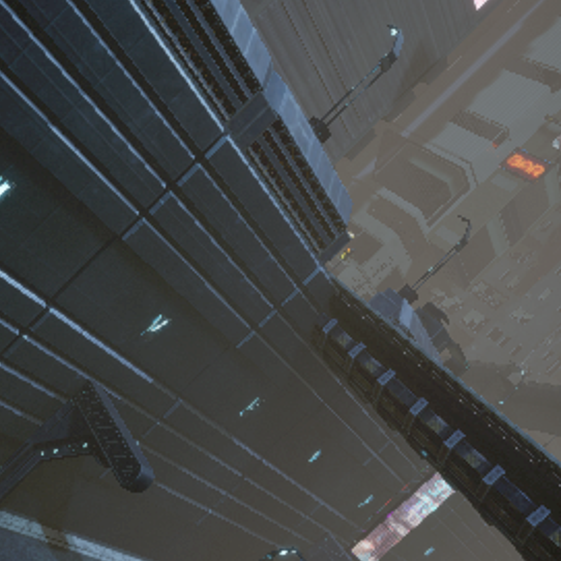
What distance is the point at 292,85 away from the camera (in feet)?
100

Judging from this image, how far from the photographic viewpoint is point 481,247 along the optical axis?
57.9 meters

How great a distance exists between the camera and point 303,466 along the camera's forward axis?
1061 inches

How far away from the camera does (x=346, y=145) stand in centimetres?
3447

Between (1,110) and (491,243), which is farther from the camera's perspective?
(491,243)

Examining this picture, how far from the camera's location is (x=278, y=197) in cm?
1910

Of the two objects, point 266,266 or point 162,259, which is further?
point 266,266

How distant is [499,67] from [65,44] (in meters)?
52.9

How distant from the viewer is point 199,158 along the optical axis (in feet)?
53.3

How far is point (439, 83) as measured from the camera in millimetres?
61258

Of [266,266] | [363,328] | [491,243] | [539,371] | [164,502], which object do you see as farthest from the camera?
[539,371]

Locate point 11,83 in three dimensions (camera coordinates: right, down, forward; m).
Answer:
(-5.25, -3.77, 12.59)

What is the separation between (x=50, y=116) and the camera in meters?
13.5

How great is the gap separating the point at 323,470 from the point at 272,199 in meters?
14.5

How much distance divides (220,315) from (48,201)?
6486mm

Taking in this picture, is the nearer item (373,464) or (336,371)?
(336,371)

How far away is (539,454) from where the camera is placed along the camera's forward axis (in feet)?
56.5

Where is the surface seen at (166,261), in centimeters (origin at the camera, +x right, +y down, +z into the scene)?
(-302, -43, 1700)

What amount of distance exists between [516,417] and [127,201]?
37.0 metres

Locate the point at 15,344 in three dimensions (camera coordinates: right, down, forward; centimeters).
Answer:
(-661, 162, 1563)

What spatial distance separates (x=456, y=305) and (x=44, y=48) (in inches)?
2536

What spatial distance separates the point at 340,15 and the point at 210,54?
1666 centimetres

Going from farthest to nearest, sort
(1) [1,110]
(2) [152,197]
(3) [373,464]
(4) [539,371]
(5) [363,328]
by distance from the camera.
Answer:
1. (4) [539,371]
2. (3) [373,464]
3. (5) [363,328]
4. (2) [152,197]
5. (1) [1,110]
